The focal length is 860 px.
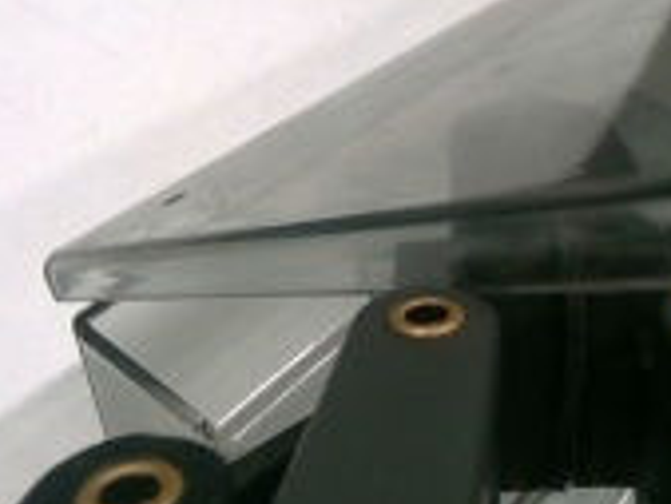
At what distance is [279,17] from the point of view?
0.864 ft

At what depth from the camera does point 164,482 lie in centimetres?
6.6

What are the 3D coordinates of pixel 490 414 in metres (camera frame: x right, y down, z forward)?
(0.012, 0.013, 0.066)

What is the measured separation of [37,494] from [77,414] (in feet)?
0.36

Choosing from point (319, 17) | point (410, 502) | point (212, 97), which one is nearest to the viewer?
point (410, 502)

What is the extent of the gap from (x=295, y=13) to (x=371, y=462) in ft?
0.73

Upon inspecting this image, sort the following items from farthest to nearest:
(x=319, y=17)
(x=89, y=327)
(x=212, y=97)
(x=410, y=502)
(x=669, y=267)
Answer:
(x=319, y=17) > (x=212, y=97) > (x=89, y=327) > (x=669, y=267) > (x=410, y=502)

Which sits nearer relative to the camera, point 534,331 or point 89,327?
point 534,331

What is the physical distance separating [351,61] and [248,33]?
3.1 centimetres

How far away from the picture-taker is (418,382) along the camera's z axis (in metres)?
0.07

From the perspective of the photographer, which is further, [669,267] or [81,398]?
[81,398]

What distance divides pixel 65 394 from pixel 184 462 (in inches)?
4.45

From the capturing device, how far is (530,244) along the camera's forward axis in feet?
0.28

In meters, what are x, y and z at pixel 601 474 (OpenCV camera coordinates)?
(0.027, 0.023, 0.084)

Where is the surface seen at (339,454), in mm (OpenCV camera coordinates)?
(1, 14, 62)

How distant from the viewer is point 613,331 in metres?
0.08

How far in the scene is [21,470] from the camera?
0.533 feet

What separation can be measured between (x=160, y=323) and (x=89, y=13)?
11.5cm

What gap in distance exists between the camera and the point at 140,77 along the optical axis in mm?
240

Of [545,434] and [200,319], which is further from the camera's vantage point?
[200,319]

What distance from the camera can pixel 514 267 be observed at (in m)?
0.09

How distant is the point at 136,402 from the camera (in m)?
0.12

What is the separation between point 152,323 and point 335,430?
0.12 metres
